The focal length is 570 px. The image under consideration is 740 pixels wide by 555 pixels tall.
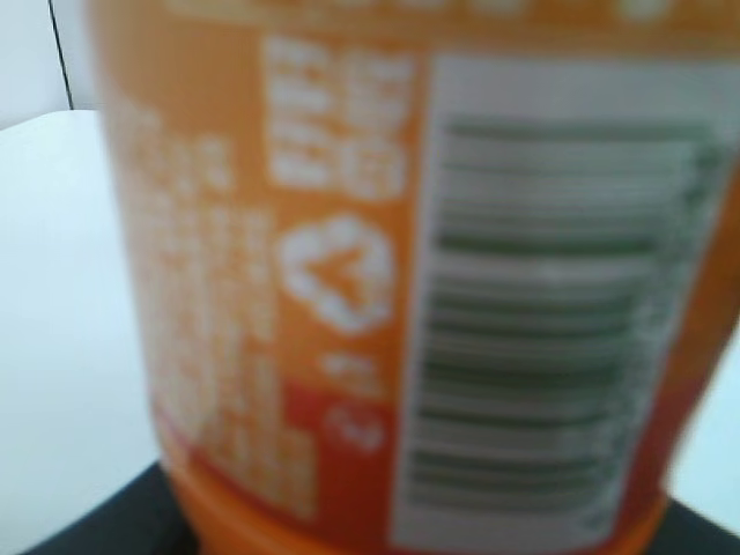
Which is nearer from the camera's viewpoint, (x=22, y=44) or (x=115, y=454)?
(x=115, y=454)

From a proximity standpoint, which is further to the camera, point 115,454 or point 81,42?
point 81,42

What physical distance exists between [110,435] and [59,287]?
4.79 inches

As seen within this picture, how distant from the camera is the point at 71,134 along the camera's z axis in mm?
536

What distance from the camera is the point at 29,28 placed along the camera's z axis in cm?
58.5

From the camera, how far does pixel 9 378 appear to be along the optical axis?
0.770ft

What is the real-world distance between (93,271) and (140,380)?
10.6cm

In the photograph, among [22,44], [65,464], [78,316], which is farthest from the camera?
[22,44]

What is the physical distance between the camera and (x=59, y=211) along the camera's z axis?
0.38 meters

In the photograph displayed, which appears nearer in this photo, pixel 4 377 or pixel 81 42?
pixel 4 377

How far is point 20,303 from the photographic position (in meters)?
0.28

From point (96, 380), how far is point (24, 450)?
0.127 feet

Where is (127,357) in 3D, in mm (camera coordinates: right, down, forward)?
(-105, 43, 248)

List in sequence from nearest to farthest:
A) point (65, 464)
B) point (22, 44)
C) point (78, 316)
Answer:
point (65, 464) → point (78, 316) → point (22, 44)

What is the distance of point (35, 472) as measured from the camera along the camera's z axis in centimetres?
19.3

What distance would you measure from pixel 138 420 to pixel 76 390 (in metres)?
0.03

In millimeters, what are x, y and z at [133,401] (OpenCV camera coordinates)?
(-93, 56, 225)

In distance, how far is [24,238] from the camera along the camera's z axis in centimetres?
34.6

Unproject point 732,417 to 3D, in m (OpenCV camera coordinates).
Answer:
(0.143, 0.063, 0.227)

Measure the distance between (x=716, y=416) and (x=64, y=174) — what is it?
452 millimetres

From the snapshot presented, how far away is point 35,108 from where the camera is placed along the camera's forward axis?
23.94 inches

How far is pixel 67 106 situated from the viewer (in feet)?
2.09

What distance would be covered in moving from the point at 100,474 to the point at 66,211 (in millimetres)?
245
